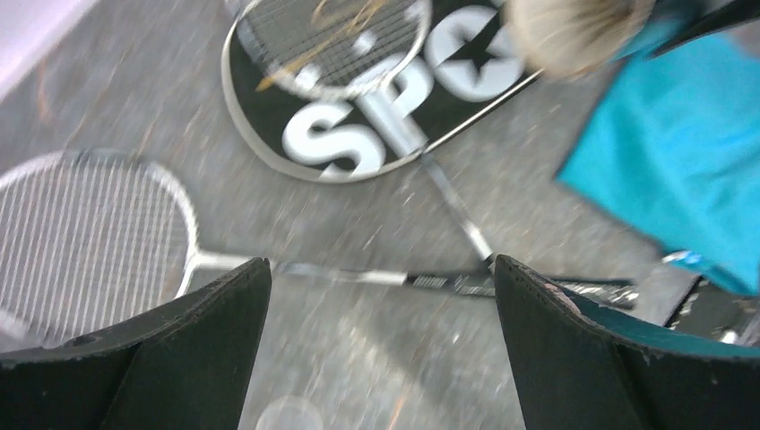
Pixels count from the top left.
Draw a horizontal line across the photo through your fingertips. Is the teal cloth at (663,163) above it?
Yes
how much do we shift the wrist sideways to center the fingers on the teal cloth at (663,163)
Right: 11.2 in
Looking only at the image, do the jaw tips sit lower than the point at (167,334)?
No
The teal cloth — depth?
15.3 in
